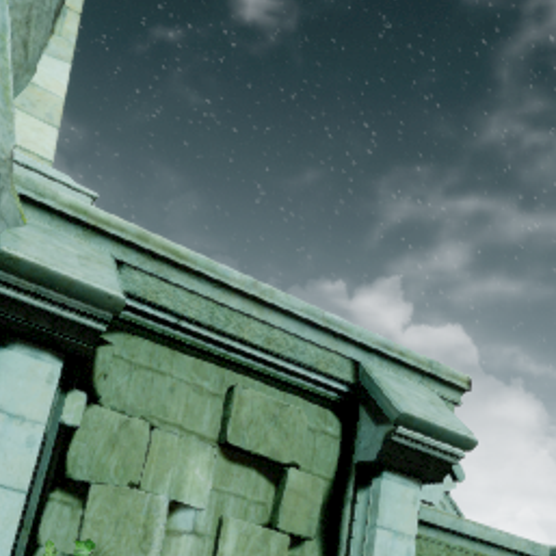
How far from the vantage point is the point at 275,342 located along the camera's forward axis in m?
6.09

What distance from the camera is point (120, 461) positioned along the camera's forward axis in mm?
5077

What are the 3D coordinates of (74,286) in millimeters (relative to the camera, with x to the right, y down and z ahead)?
(-1383, 70, 4510)

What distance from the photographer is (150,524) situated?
16.6 ft

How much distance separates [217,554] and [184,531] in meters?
0.32

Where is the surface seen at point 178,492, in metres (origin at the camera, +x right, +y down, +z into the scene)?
(-0.82, 1.72, 5.31)

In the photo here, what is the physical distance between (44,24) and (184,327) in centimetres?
289

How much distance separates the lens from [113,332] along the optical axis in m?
5.43

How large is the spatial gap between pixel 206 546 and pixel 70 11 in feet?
16.2

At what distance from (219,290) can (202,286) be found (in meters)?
0.16

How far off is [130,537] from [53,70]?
4.07 m

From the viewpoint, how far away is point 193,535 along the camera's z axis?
5.32 metres

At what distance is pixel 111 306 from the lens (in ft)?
15.3

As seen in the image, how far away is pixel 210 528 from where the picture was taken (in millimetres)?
5423

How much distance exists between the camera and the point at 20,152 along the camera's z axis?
5633 millimetres

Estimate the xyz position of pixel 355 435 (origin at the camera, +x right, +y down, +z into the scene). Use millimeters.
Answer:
(664, 1461, 6315)

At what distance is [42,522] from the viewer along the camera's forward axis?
4.64m
